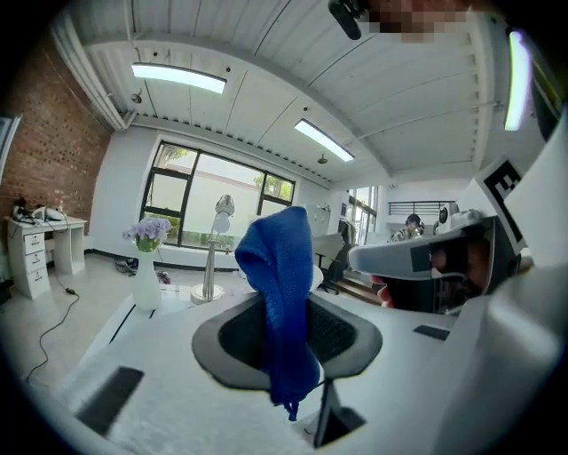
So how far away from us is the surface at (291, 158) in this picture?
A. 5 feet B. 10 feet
B. 10 feet
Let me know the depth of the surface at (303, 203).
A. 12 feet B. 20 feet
A. 12 feet
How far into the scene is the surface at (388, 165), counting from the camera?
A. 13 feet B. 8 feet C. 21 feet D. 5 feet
B. 8 feet
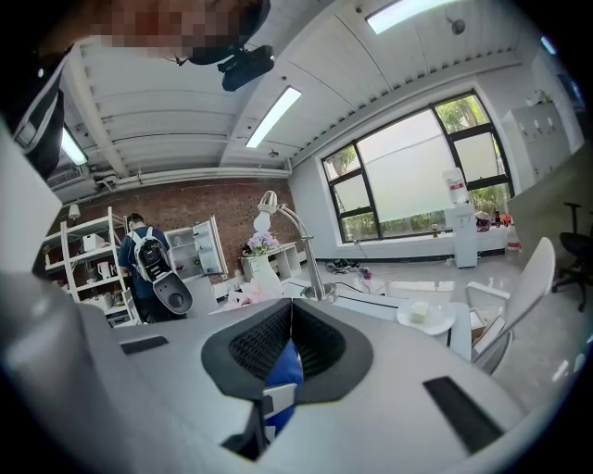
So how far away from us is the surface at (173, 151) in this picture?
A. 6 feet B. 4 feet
A. 6 feet
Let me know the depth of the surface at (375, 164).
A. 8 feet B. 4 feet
A. 8 feet
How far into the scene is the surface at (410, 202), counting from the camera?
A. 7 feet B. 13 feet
A. 7 feet
